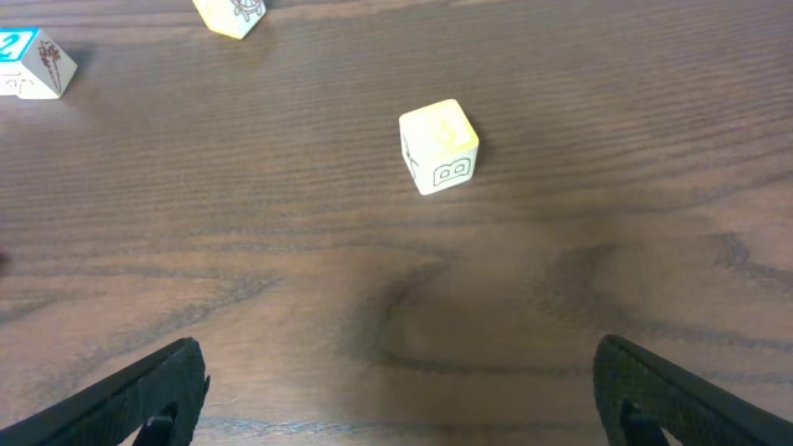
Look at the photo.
The TCP must translate sideways to align with the cube seen at (236,17), by 4 inches left.
Measured from the fingertips, the block seen at (436,130) is 5 inches away.
The cube seen at (236,17) lies ahead of the gripper tips, along the gripper axis, by 9 inches.
